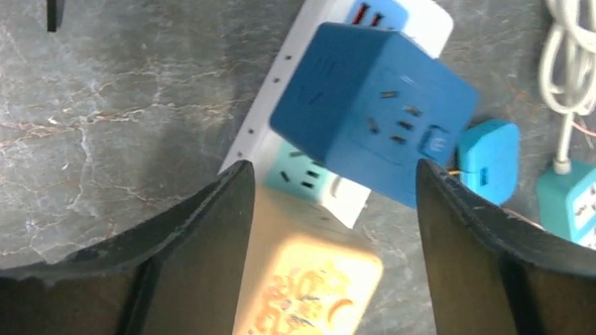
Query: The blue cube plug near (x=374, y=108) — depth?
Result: Around 165 mm.
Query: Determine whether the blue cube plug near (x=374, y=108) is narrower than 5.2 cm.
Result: No.
